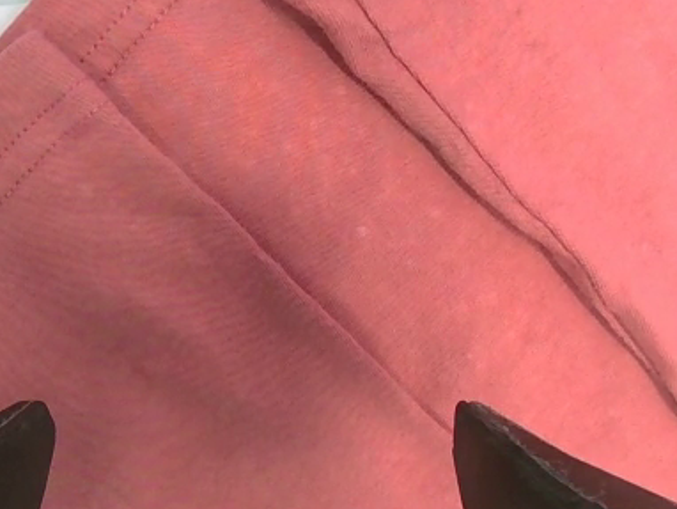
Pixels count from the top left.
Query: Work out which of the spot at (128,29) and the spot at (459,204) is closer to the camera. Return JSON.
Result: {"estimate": "spot at (128,29)"}
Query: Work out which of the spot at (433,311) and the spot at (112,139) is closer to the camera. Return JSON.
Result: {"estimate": "spot at (112,139)"}
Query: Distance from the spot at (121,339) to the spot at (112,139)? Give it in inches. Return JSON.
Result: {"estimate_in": 1.9}
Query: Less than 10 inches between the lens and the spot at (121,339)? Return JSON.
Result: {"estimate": true}
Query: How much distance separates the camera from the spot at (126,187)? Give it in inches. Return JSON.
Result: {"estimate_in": 6.2}
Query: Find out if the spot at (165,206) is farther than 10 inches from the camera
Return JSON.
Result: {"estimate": false}
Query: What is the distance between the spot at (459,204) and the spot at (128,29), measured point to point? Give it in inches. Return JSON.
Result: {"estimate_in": 3.5}
